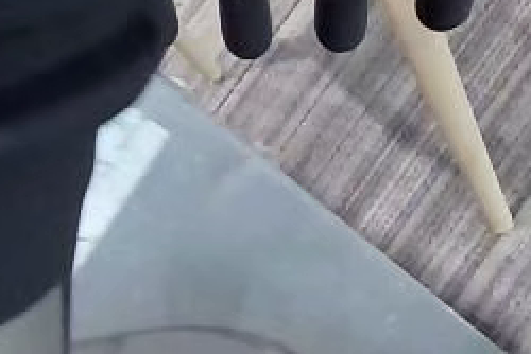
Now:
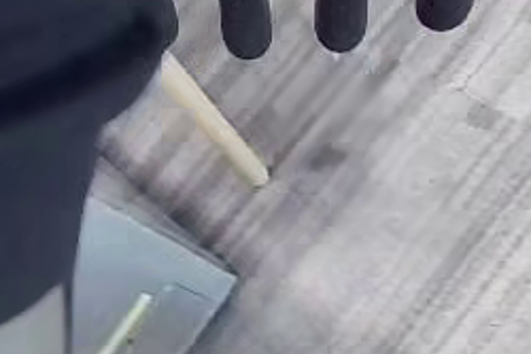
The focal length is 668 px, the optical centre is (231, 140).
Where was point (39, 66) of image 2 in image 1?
on the gripper
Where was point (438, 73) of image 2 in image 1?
out of view
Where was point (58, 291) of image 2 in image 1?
on the gripper
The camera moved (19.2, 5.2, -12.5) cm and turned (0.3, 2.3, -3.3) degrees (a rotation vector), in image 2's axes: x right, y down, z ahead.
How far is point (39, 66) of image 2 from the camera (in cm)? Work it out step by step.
In image 1: it moves with the camera, so can't triangulate
Depth by eye ≈ 5.7 cm
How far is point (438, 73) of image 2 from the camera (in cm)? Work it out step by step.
In image 1: out of view, so can't triangulate
Depth by eye ≈ 73.9 cm
